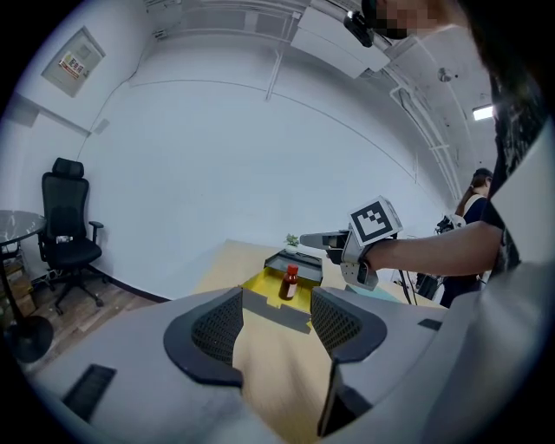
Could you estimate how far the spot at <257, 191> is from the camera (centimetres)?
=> 100.4 centimetres.
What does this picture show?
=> A wide-angle view past two dark gripper fingers shows a table with a small red and brown bottle by a yellow tray, a person's arm holding a device with a marker cube, and an office chair in a white-walled room.
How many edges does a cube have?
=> 12 edges
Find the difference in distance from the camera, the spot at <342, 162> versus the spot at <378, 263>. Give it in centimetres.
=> 98.4 centimetres.
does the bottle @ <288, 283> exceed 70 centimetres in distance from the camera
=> No.
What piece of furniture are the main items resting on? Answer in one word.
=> Table
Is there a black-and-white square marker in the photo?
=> Yes, there is a black-and-white square marker on the device by the person's arm.
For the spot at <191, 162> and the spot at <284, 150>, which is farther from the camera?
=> The spot at <284, 150>.
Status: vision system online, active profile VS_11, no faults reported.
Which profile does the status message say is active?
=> VS_11
